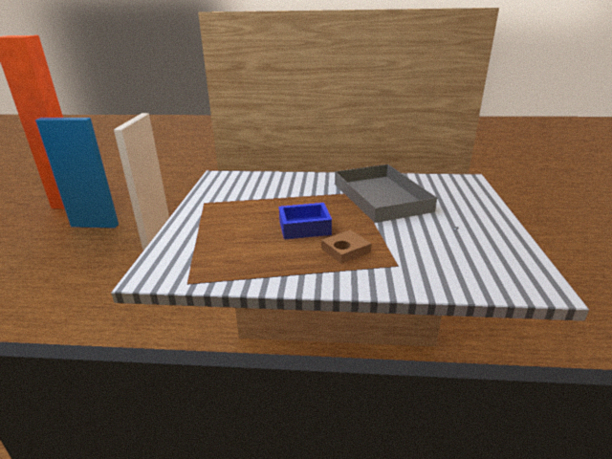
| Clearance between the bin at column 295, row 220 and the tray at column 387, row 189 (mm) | 102 |
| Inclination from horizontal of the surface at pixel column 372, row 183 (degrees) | 2 |
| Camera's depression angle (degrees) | 29 |
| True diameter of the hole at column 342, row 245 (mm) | 34 |
